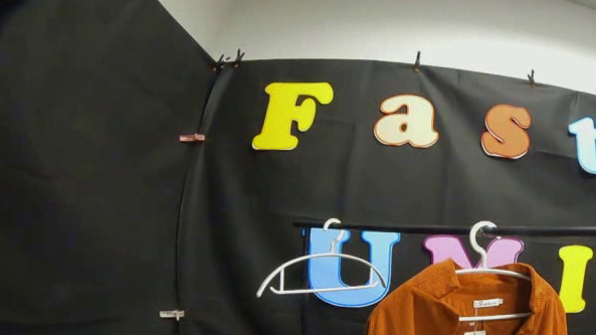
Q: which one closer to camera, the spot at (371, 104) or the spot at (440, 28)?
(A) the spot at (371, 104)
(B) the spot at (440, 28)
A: A
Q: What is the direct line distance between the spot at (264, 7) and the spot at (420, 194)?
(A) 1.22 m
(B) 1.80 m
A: B
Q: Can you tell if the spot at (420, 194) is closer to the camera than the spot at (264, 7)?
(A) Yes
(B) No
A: A
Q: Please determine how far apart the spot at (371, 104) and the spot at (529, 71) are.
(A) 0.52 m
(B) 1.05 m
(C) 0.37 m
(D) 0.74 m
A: D
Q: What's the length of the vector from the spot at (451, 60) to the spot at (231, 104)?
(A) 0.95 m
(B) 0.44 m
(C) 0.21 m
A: A
